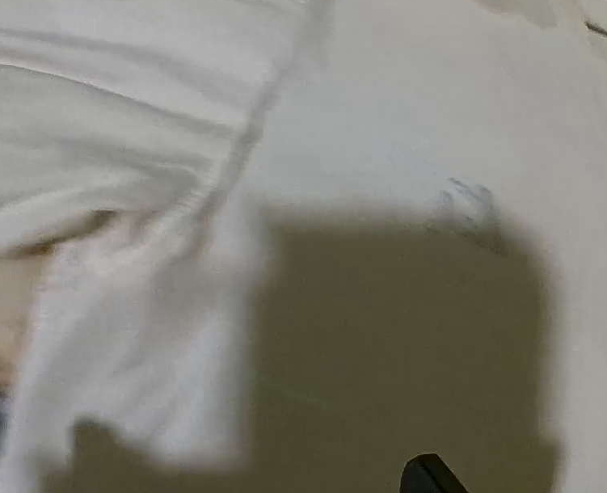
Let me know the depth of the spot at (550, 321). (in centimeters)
16.5 centimeters
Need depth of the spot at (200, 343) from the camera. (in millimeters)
151 millimeters
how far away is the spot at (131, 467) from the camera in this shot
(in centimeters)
13.8 centimeters
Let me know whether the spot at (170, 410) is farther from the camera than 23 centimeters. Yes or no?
No
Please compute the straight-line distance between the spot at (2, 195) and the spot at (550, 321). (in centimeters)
21.0 centimeters
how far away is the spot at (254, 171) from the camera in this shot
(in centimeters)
17.1 centimeters
